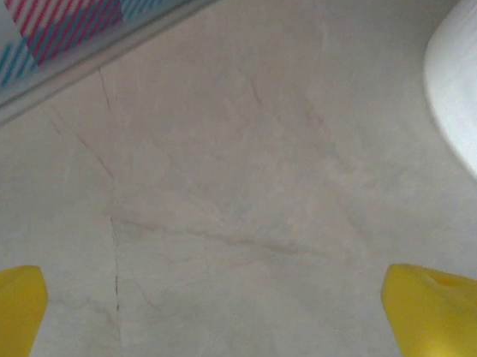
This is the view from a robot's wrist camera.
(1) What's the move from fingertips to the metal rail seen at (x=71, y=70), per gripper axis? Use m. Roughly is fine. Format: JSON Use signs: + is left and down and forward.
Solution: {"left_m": 0.10, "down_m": -0.02, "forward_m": 0.18}
